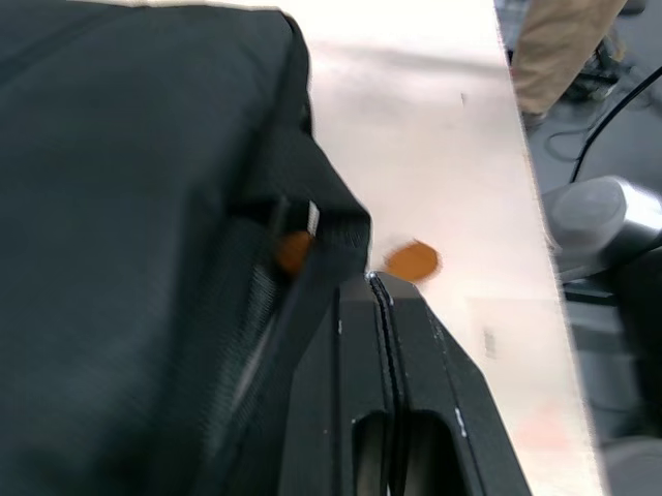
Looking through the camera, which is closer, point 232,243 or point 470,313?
point 232,243

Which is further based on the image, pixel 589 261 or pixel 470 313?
pixel 589 261

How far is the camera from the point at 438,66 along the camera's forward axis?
258 mm

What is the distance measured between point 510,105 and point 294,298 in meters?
0.189

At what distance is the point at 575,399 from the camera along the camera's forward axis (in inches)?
5.27

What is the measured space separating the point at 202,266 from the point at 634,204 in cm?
36.6

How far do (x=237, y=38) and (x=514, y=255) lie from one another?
0.145m

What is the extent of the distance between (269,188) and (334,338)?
0.062 meters

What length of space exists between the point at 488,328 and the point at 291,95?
0.392 feet

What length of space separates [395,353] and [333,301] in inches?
0.67

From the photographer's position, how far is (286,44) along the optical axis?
0.571ft

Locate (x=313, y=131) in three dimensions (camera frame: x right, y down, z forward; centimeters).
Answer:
(-0.9, -6.2, 21.8)

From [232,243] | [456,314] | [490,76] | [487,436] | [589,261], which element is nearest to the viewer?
[487,436]

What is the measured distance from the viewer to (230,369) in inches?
3.88

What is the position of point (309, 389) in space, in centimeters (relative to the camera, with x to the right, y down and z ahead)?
(-0.3, 2.2, 6.2)

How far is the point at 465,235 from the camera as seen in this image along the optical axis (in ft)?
0.576

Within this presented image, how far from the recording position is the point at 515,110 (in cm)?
23.0

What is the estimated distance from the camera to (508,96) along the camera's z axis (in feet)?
0.778

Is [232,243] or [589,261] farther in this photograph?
[589,261]

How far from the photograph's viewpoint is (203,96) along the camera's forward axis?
13.3 centimetres

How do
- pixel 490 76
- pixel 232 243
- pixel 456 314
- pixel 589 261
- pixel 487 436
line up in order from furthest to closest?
pixel 589 261 > pixel 490 76 > pixel 456 314 > pixel 232 243 > pixel 487 436

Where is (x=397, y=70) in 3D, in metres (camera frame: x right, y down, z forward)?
(0.042, -0.111, 0.255)

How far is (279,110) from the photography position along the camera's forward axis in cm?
15.7
